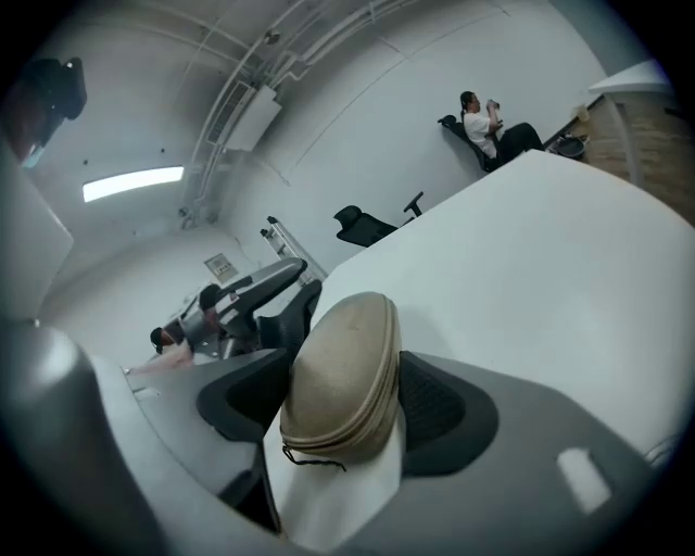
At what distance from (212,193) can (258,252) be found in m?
1.444

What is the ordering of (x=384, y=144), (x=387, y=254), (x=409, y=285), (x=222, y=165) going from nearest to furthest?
(x=409, y=285) → (x=387, y=254) → (x=384, y=144) → (x=222, y=165)

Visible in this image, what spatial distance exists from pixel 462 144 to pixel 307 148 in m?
2.055

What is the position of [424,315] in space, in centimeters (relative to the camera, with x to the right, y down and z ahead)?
(9.0, 5.0, 17.2)

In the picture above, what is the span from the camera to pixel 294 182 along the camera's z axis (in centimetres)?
226.9

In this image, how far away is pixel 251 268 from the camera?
3041 mm

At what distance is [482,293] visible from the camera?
0.130 m

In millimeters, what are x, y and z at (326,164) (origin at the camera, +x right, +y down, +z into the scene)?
(-256, -1500, 2046)

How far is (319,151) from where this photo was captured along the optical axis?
6.491ft

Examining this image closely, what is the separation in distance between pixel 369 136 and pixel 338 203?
100.9 cm

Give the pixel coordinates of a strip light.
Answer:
(130, 184)

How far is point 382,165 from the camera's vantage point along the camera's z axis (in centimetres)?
188.0

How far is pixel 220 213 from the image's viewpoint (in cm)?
284.2

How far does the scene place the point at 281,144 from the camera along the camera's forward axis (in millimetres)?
2031

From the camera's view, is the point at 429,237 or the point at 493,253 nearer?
the point at 493,253

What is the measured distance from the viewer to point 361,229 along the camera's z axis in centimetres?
145.4

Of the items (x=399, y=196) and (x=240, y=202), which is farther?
(x=240, y=202)

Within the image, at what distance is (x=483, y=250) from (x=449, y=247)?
0.067 meters
